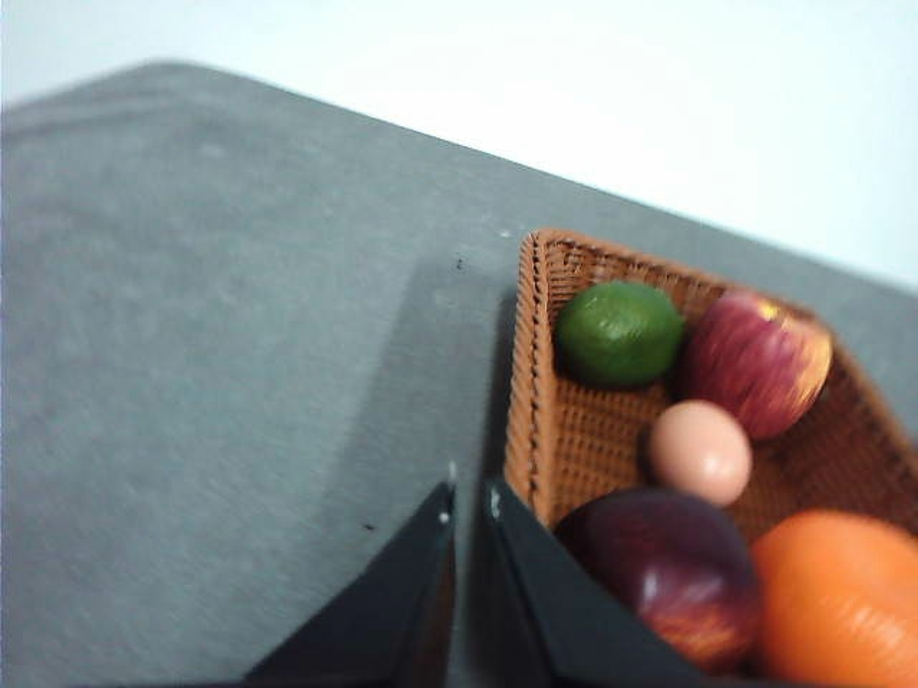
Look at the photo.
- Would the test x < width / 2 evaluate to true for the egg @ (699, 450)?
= no
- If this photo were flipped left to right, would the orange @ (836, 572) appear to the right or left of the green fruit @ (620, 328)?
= left
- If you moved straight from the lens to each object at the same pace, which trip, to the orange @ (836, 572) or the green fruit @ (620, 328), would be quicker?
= the orange
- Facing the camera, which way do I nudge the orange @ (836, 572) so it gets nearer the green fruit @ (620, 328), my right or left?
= right
